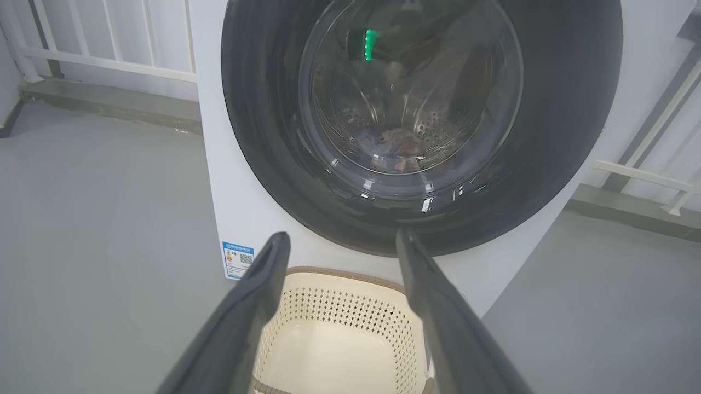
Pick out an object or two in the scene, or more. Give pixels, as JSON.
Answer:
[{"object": "clothes", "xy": [395, 148]}]

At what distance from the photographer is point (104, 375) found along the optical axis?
0.41 meters

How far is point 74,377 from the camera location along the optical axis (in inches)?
15.50
